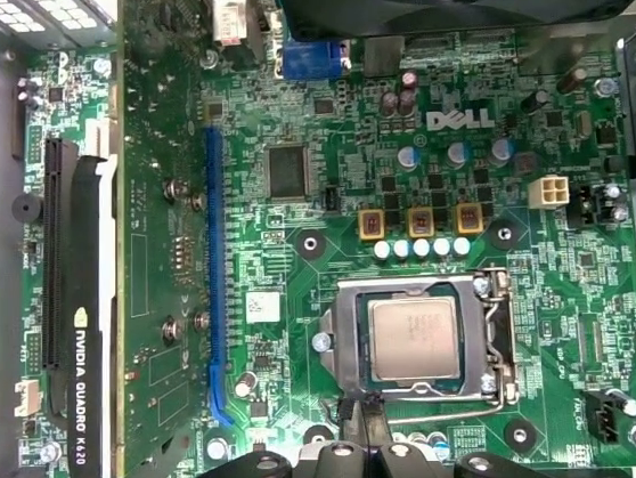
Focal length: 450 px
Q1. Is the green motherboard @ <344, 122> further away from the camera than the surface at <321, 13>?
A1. Yes.

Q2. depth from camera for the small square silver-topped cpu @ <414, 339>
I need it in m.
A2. 0.166 m.

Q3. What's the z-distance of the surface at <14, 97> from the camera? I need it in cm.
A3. 19.1 cm.

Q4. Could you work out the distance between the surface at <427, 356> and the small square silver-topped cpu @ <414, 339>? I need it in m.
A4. 0.008 m.

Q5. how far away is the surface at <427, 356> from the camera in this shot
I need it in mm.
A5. 166 mm.

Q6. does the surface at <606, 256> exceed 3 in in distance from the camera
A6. Yes.

